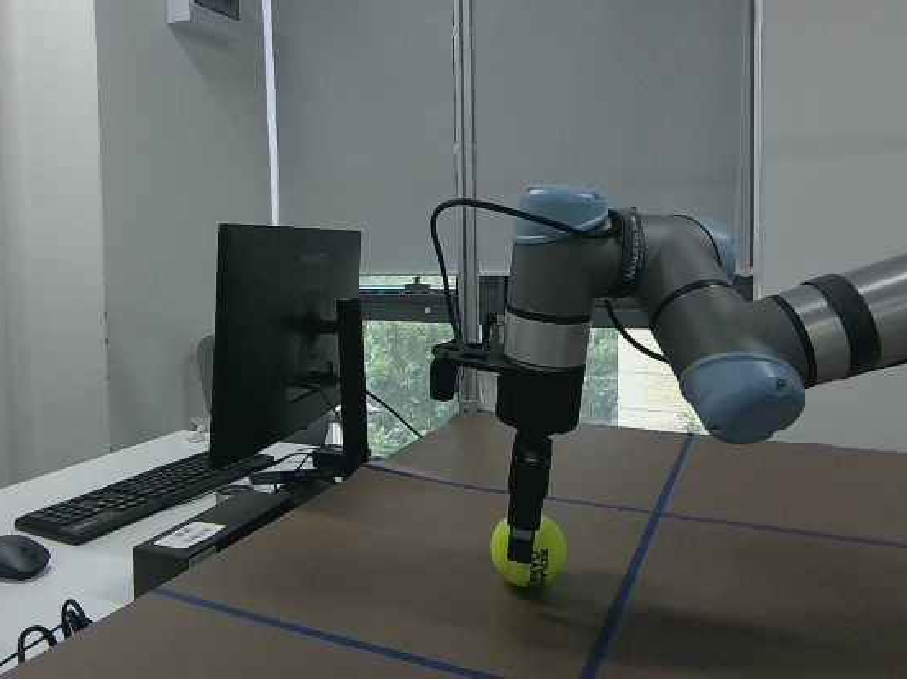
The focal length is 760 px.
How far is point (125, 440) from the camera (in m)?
2.277
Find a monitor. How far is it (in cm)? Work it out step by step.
Position in the image: (289, 281)
Edges: (287, 227), (287, 438)
Apparent span = 438 - 227 = 211 px
Physical span ~ 31.7 cm
Depth = focal length * physical span / apparent span = 760 * 31.7 / 211 = 114.2 cm
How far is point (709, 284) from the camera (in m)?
0.600
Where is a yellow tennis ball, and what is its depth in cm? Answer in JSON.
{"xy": [540, 571], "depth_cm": 69.0}
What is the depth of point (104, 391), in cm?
222.3
